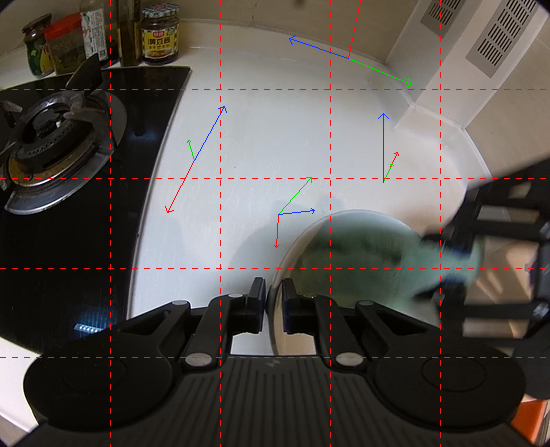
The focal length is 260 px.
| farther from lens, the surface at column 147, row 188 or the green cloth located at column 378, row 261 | The surface at column 147, row 188. |
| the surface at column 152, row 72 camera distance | 12.3 inches. |
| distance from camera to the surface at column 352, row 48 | 15.7 inches. |
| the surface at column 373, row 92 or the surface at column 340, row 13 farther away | The surface at column 373, row 92. |
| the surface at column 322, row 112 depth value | 14.0 inches. |
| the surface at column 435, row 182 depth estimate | 14.0 inches. |
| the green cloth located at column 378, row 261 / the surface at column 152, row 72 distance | 15.7 inches. |
